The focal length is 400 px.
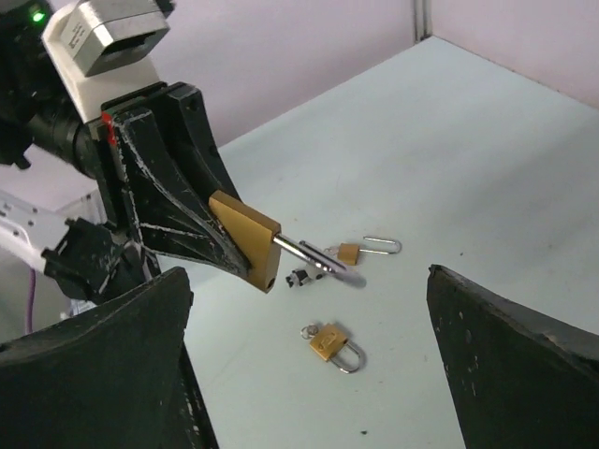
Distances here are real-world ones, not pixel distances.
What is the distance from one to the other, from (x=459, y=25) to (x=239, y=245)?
0.765m

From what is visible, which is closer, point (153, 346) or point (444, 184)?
point (153, 346)

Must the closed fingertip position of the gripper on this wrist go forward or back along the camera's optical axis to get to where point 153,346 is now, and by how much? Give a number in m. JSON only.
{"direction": "back", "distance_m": 0.036}

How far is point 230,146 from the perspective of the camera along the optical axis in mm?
789

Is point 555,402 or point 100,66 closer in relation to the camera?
point 555,402

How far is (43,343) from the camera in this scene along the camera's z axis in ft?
0.249

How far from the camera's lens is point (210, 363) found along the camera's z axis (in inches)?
19.88

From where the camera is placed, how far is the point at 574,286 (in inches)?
17.51

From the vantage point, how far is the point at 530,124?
621 mm

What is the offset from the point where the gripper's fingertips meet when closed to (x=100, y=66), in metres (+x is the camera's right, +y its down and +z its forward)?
(-0.109, -0.102, 0.067)

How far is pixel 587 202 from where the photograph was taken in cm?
50.8

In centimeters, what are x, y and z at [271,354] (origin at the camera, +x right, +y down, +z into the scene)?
(-3.3, 15.9, 49.0)

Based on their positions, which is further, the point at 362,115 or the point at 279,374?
the point at 362,115

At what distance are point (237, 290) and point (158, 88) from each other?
355 mm

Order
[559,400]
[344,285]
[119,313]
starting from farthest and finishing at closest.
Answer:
[344,285], [119,313], [559,400]

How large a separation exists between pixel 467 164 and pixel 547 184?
113 mm

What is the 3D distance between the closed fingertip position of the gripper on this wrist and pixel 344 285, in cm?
38.3

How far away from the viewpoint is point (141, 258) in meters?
0.620

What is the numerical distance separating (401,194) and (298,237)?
16.7cm

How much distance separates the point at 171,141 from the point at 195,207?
45mm

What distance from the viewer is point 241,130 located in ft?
2.871

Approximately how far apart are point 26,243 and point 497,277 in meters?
0.551

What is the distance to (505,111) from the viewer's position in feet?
2.143

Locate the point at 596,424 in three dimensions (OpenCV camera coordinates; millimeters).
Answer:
(47, 31, 61)

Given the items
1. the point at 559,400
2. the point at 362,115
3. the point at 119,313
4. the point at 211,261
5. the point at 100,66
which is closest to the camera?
the point at 559,400

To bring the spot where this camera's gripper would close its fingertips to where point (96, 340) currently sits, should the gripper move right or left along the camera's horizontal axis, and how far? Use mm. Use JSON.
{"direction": "left", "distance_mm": 45}

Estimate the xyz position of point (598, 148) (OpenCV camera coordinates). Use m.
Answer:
(0.426, -0.109, 0.558)
